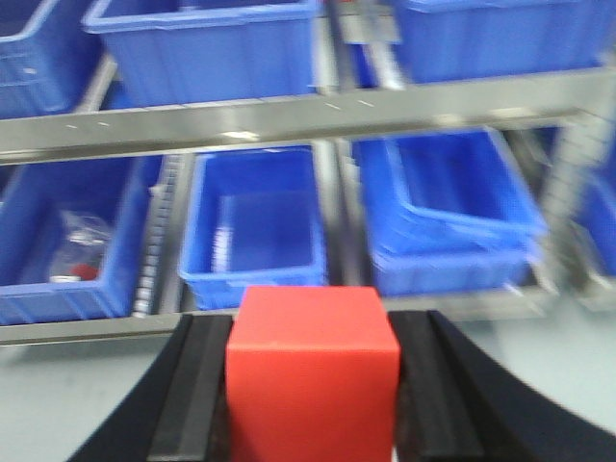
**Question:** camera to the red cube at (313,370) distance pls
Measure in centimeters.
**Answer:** Its depth is about 9.3 centimeters.

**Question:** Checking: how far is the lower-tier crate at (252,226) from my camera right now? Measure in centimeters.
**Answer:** Around 137.2 centimeters.

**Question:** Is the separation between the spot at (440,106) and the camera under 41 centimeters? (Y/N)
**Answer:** N

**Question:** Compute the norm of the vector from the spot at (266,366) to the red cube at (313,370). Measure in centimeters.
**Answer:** approx 0.9 centimeters

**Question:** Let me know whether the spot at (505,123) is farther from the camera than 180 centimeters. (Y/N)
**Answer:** N

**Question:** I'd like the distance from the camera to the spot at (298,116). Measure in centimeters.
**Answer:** Its depth is about 84.1 centimeters.

